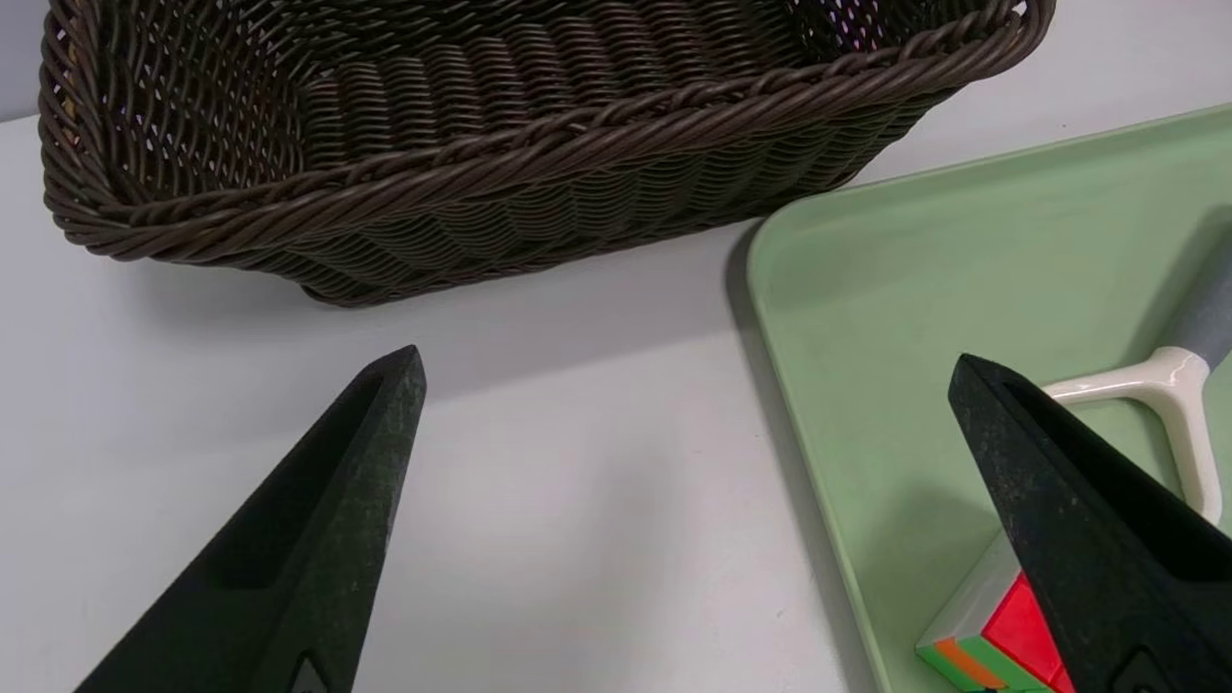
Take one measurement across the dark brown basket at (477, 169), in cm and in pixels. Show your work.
Actual size ≈ 26.8 cm
Opposite edges: (42, 149), (884, 149)
Apparent size = 884 - 42 = 842 px
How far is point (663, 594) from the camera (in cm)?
23.6
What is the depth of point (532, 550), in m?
0.246
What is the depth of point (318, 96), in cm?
32.9
